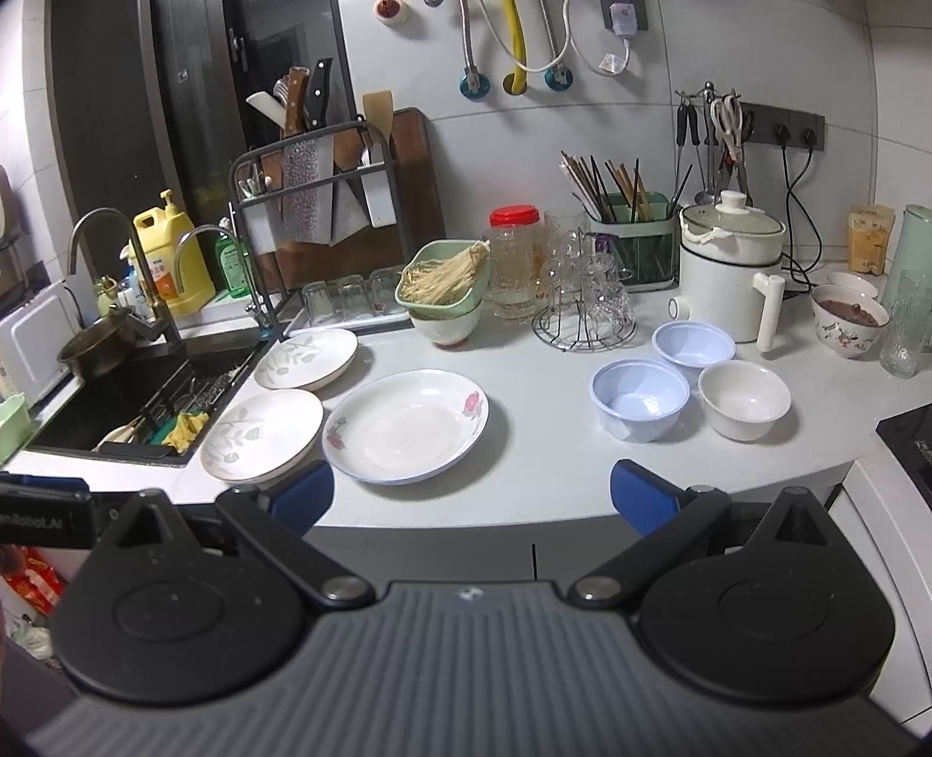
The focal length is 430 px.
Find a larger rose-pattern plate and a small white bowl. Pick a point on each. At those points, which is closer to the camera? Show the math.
Larger rose-pattern plate: pixel (406, 425), depth ≈ 53.1 cm
Small white bowl: pixel (744, 399), depth ≈ 46.1 cm
Comparison: 46.1 < 53.1
Answer: small white bowl
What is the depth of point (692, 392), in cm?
50.6
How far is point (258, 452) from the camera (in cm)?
52.3
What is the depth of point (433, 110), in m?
0.718
